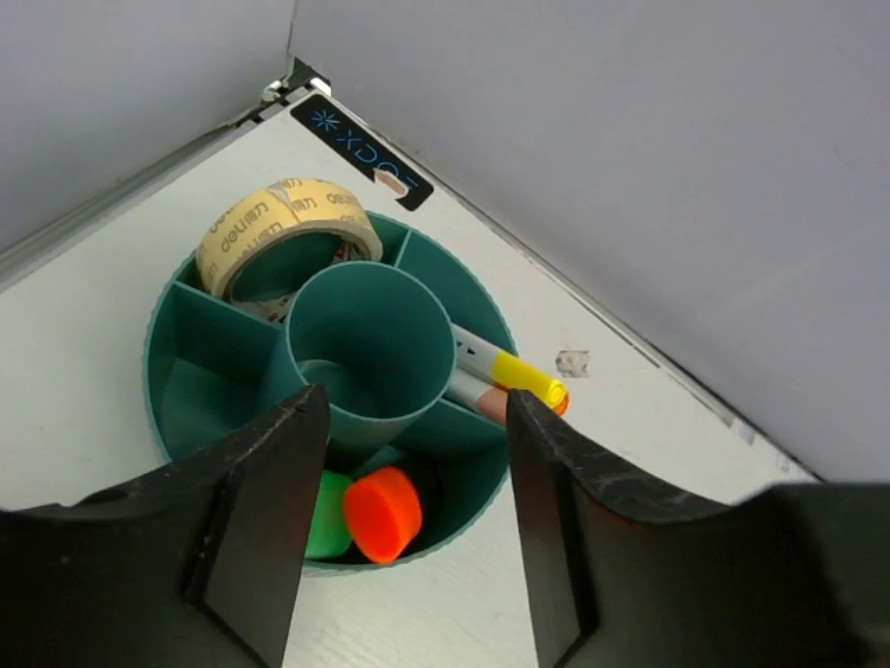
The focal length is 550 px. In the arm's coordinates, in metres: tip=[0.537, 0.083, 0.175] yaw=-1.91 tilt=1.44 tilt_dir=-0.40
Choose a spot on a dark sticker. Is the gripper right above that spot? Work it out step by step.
Dark sticker: at (316, 114)
Spot straight below the gripper: (377, 436)
Error right in the picture ≈ -0.027 m
Error up in the picture ≈ 0.271 m
Picture right, in the arm's axes = (cos(yaw), sin(yaw)) = (cos(-1.91), sin(-1.91)) = (-0.333, -0.943)
Picture up, in the arm's axes = (-sin(yaw), cos(yaw)) = (0.943, -0.333)
Move = error right × picture right + error up × picture up = -0.027 × (-0.333, -0.943) + 0.271 × (0.943, -0.333) = (0.265, -0.065) m
Target = tip + move = (0.537, 0.083) + (0.265, -0.065) = (0.802, 0.018) m
Length of the move = √(0.265² + (-0.065)²) = 0.273 m
Lined up (within 0.02 m)? 0.273 ≥ 0.02, so no
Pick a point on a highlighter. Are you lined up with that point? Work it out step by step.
Highlighter: at (480, 358)
Spot straight below the gripper: (377, 436)
Error right in the picture ≈ 0.046 m
Error up in the picture ≈ 0.046 m
Picture right, in the arm's axes = (cos(yaw), sin(yaw)) = (cos(-1.91), sin(-1.91)) = (-0.333, -0.943)
Picture up, in the arm's axes = (-sin(yaw), cos(yaw)) = (0.943, -0.333)
Move = error right × picture right + error up × picture up = 0.046 × (-0.333, -0.943) + 0.046 × (0.943, -0.333) = (0.028, -0.059) m
Target = tip + move = (0.537, 0.083) + (0.028, -0.059) = (0.565, 0.024) m
Length of the move = √(0.028² + (-0.059)²) = 0.065 m
Lined up (within 0.02 m)? 0.065 ≥ 0.02, so no
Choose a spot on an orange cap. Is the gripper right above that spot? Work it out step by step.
Orange cap: at (381, 504)
Spot straight below the gripper: (377, 436)
Error right in the picture ≈ 0.006 m
Error up in the picture ≈ -0.019 m
Picture right, in the arm's axes = (cos(yaw), sin(yaw)) = (cos(-1.91), sin(-1.91)) = (-0.333, -0.943)
Picture up, in the arm's axes = (-sin(yaw), cos(yaw)) = (0.943, -0.333)
Move = error right × picture right + error up × picture up = 0.006 × (-0.333, -0.943) + (-0.019) × (0.943, -0.333) = (-0.020, 0.001) m
Target = tip + move = (0.537, 0.083) + (-0.020, 0.001) = (0.517, 0.084) m
Length of the move = √((-0.020)² + 0.001²) = 0.02002 m
Lined up (within 0.02 m)? 0.02002 ≥ 0.02, so no
